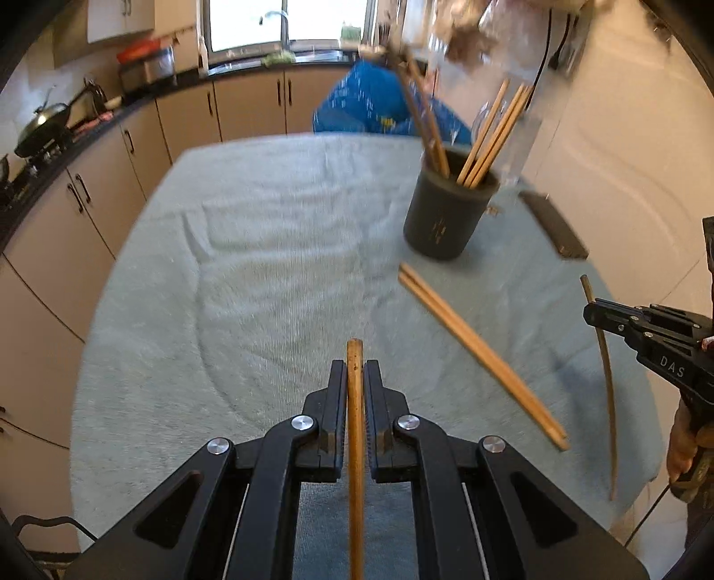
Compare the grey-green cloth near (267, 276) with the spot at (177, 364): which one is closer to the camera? spot at (177, 364)
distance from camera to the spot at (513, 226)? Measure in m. 0.353
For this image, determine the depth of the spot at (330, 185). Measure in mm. 357
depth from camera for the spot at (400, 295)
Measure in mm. 258
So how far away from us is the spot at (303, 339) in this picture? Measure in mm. 222
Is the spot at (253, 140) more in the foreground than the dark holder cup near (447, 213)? No.
